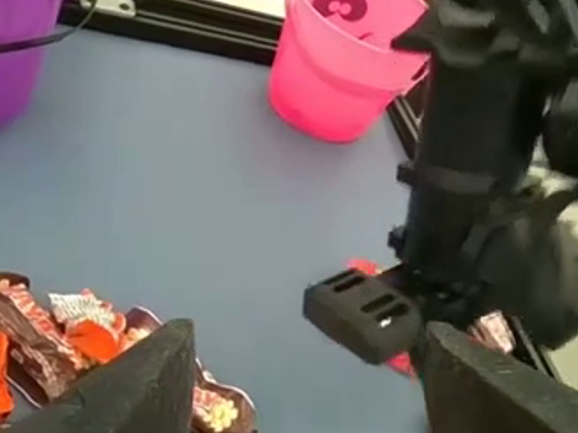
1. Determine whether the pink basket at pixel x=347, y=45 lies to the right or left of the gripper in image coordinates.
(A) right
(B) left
(A) right
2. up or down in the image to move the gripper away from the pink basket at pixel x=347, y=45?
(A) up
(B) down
(B) down
